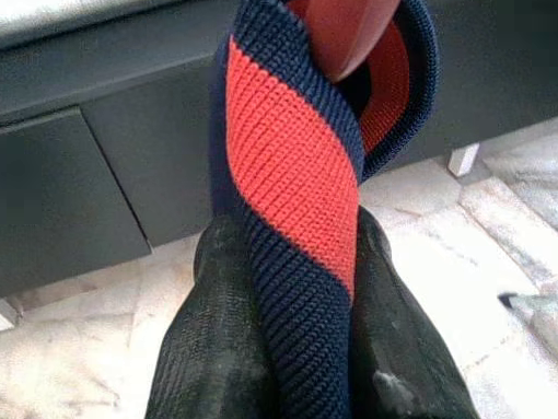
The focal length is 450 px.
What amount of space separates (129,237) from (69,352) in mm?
356

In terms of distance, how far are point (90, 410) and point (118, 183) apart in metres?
0.473

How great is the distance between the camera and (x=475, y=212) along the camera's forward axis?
1028 mm

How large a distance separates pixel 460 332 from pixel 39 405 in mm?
813

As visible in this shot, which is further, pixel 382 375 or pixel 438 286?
pixel 438 286

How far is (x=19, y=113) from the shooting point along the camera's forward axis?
0.496 m

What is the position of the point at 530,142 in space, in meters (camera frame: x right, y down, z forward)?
(0.643, -0.172, 1.157)

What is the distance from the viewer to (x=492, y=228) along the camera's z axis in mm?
997

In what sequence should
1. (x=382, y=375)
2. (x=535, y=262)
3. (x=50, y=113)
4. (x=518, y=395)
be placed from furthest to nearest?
(x=535, y=262) → (x=518, y=395) → (x=50, y=113) → (x=382, y=375)

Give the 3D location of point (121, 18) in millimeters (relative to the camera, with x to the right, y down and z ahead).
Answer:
(-224, -274, 613)

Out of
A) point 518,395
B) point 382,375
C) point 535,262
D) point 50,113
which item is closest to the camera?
point 382,375

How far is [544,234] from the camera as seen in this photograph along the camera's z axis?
0.979 m

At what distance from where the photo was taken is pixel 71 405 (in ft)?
2.677

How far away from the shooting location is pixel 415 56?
71 mm

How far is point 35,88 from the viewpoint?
1.694 feet

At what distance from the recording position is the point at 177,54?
21.04 inches

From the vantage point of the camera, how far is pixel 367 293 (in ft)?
0.215

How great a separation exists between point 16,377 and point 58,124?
611 mm

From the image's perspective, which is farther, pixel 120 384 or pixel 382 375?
pixel 120 384

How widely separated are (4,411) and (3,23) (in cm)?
70.1

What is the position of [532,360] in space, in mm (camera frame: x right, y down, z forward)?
(454, 271, 815)

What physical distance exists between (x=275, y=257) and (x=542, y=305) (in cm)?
97.9

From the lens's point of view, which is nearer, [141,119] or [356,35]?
[356,35]
